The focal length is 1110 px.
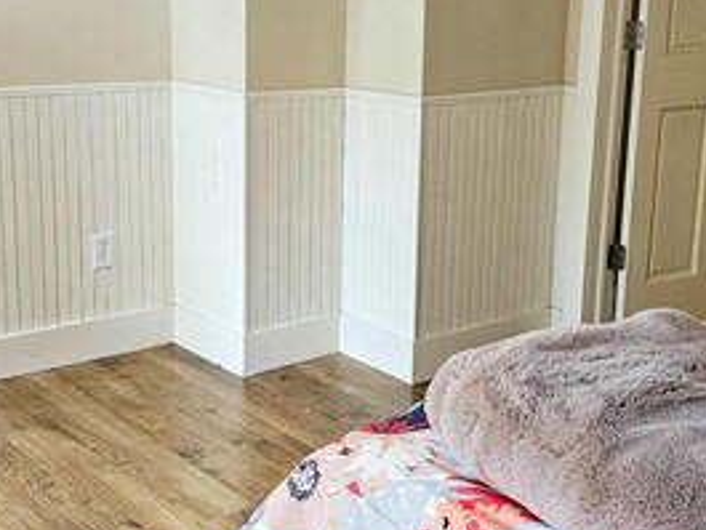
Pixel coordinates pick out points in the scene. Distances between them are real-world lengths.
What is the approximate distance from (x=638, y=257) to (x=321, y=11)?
4.42 ft

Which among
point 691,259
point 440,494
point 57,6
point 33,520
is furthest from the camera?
point 691,259

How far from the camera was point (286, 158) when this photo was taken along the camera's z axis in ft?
11.4

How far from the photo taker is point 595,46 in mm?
3578

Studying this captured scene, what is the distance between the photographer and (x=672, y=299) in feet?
12.9

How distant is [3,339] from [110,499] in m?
0.92

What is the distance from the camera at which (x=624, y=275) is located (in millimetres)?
3782

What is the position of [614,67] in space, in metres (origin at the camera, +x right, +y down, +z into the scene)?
(0.84, -0.64, 3.61)

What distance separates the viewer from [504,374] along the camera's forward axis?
140cm

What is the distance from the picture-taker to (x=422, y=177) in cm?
337

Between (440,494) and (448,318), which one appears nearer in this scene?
(440,494)

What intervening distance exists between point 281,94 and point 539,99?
86cm

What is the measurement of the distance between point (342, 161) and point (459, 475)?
90.9 inches

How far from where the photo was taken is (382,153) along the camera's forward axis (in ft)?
11.4

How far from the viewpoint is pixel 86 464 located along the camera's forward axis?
2.87 meters

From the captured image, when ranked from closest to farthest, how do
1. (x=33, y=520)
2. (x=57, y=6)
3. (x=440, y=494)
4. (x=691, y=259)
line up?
(x=440, y=494) → (x=33, y=520) → (x=57, y=6) → (x=691, y=259)

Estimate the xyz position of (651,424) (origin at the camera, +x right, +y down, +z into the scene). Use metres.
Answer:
(0.34, 0.18, 1.29)

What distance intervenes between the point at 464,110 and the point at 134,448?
1.42 meters

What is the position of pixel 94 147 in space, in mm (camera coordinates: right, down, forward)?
(-822, -372, 3460)

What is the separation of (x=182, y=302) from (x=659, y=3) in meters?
1.84

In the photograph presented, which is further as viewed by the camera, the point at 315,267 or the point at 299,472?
the point at 315,267

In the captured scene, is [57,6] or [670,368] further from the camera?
[57,6]

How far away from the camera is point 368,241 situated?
360 centimetres
